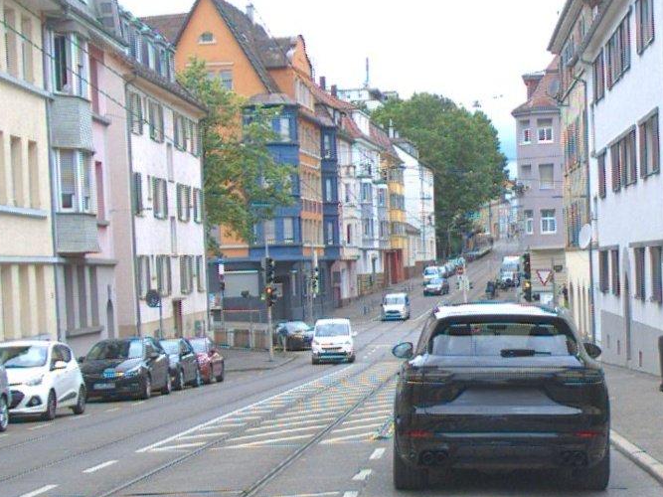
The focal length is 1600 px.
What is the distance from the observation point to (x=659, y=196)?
119 ft

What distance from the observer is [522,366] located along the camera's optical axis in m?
13.5

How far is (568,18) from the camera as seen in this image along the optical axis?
61101 millimetres

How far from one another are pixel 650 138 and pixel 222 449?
64.9ft

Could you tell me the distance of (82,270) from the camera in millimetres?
51901

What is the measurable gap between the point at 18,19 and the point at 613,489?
34.0 meters

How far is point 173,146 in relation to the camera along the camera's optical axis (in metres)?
68.3

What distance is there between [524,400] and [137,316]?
46679 mm

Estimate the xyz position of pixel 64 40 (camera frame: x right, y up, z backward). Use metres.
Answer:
(-7.84, 5.86, -49.25)

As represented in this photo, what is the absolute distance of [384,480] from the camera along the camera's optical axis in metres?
15.4

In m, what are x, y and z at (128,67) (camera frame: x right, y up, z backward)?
(-7.18, 6.14, -59.16)

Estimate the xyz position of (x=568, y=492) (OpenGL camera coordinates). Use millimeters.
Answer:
(2141, -2113, -14378)

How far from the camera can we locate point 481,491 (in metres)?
14.2

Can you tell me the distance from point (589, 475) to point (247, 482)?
4.06m

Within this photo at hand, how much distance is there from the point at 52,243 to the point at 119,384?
30.2ft

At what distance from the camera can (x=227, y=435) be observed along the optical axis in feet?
81.3

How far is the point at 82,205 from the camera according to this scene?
4934 centimetres
